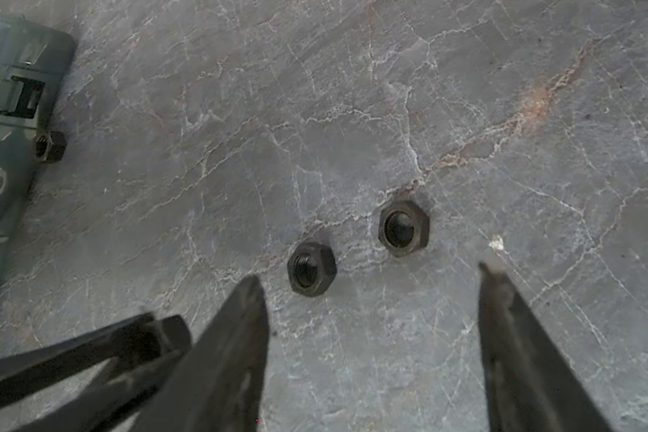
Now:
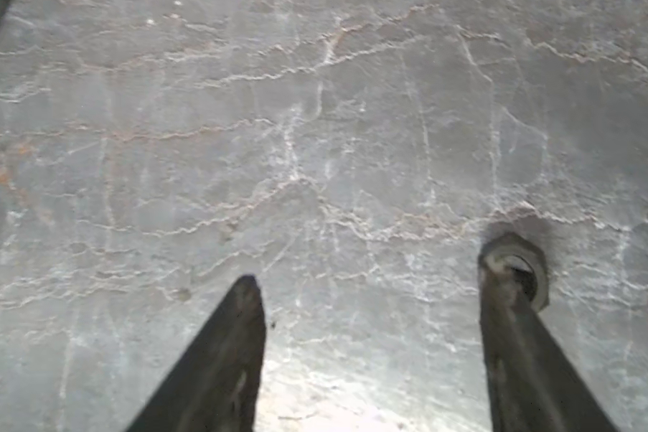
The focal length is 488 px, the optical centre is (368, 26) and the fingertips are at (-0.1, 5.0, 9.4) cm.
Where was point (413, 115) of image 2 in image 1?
[252, 190]
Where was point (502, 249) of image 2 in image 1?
[296, 255]
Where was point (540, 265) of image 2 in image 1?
[322, 257]
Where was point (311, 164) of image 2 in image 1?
[203, 246]
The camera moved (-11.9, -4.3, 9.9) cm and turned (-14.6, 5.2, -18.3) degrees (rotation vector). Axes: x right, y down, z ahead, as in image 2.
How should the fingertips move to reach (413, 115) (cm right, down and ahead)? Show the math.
Match in image 1: (252, 190)
Lens distortion: small
With the camera's turn undone = (252, 190) rotated by (14.6, -5.2, 18.3) degrees = (184, 14)
Shift in x = 184 - 413 = -229 px
Pixels from centre = 184 - 368 = -184 px
Depth = (focal length · move right - pixels from centre · move ahead) / shift = (488 · (-11.9) - (-184) · 9.9) / (-229) = (-5807.2 - (-1821.6)) / (-229) = -3985.6 / (-229) = 17.4 cm
Right of the camera ≈ 1.6 cm
Down from the camera ≈ 3.0 cm
Offset = (right, down, depth) - fingertips = (1.6, 3.0, 17.4) - (-0.1, 5.0, 9.4) = (1.7, -2.0, 8.0) cm
Would closing now pinch that exact spot? no
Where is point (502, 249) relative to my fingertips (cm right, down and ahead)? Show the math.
Match in image 1: (296, 255)
Lens distortion: small
With the camera's turn undone = (296, 255) rotated by (14.6, -5.2, 18.3) degrees = (211, 84)
Shift in x = 211 - 502 = -291 px
Pixels from centre = 211 - 368 = -157 px
Depth = (focal length · move right - pixels from centre · move ahead) / shift = (488 · (-11.9) - (-157) · 9.9) / (-291) = (-5807.2 - (-1554.3)) / (-291) = -4252.9 / (-291) = 14.6 cm
Right of the camera ≈ 4.0 cm
Down from the camera ≈ 6.2 cm
Offset = (right, down, depth) - fingertips = (4.0, 6.2, 14.6) - (-0.1, 5.0, 9.4) = (4.1, 1.2, 5.2) cm
Would closing now pinch that exact spot? no
